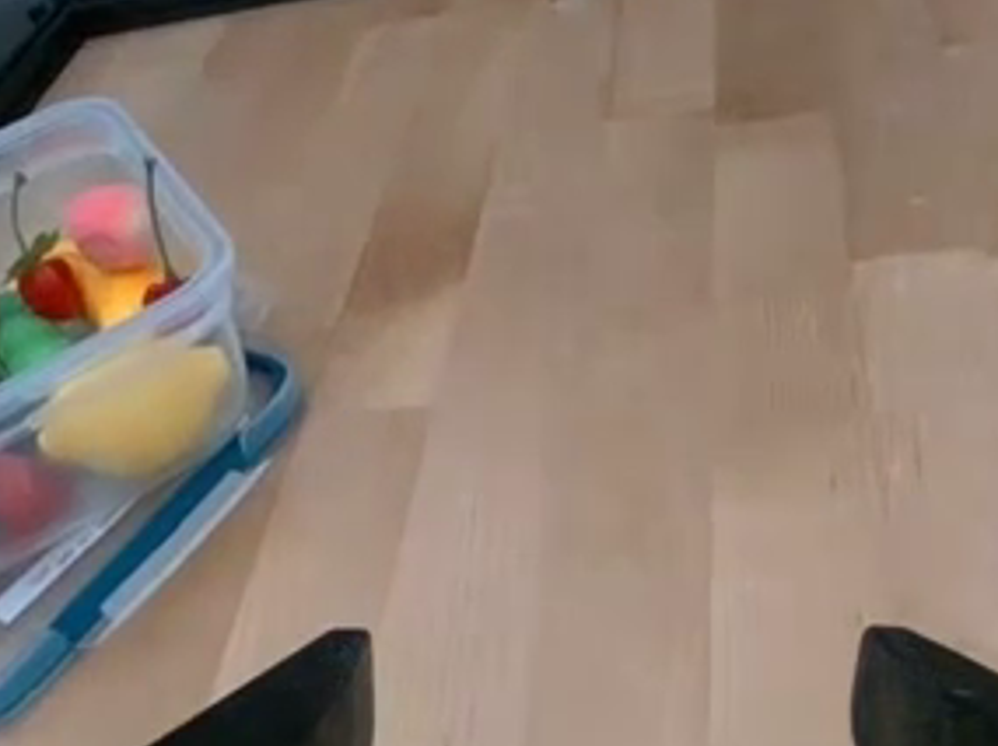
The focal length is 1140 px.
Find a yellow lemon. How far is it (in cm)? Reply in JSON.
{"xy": [127, 415], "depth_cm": 33.7}
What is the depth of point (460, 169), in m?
0.482
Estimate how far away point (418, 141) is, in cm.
50.6
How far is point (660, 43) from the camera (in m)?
0.521
